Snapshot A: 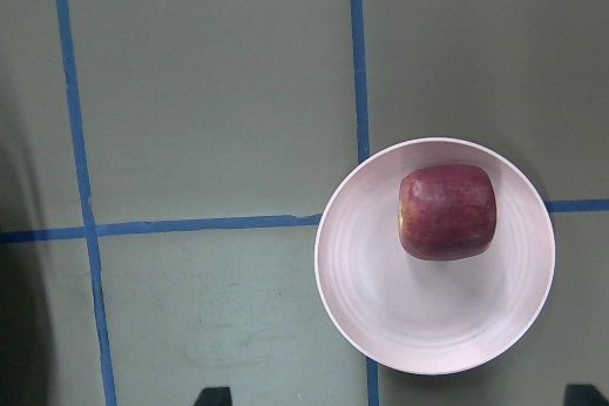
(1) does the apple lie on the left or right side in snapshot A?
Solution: Right
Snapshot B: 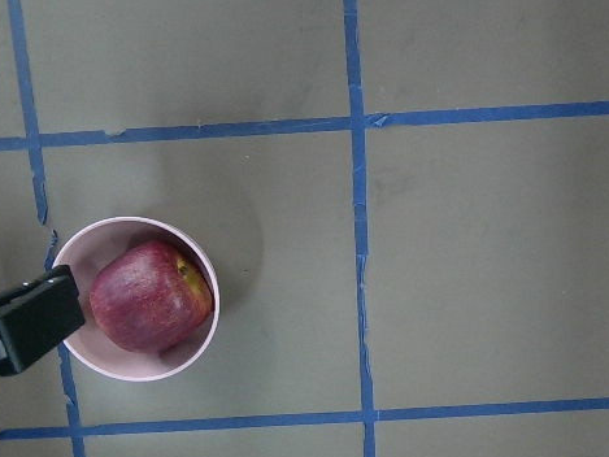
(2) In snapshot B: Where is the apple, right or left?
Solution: Left
